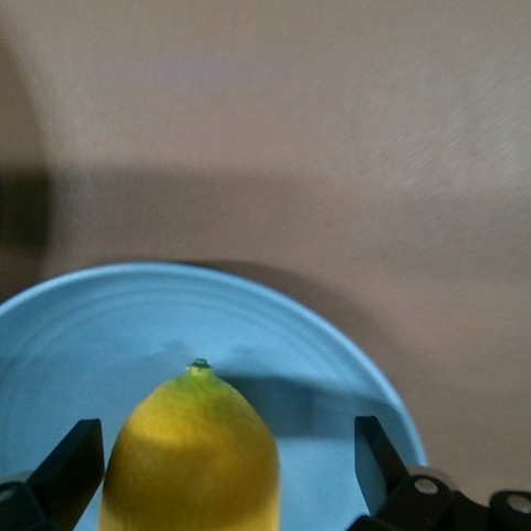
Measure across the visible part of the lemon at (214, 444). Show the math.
Physical span ≈ 5.2 cm
Opposite edges: (114, 444), (276, 444)
Apparent span = 276 - 114 = 162 px
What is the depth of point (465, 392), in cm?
16.9
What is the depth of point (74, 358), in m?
0.166
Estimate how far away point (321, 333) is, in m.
0.145
